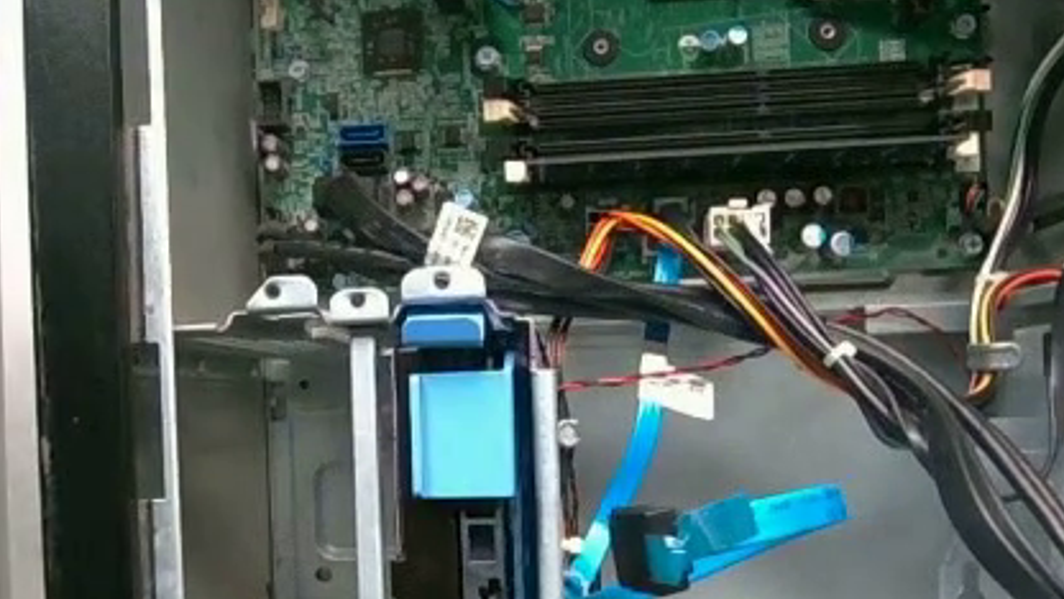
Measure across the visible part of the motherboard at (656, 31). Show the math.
Real size ~ 24.4 cm
Opposite edges: (257, 31), (985, 31)
Size in pixels = 985 - 257 = 728 px
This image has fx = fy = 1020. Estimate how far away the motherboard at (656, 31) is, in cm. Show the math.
Distance from the camera = focal length * real size / size in pixels = 1020 * 24.4 / 728 = 34.2 cm
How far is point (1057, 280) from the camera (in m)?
0.280
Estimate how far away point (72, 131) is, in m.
0.202
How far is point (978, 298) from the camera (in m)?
0.319
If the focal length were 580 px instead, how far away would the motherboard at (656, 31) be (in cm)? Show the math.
Distance from the camera = focal length * real size / size in pixels = 580 * 24.4 / 728 = 19.4 cm
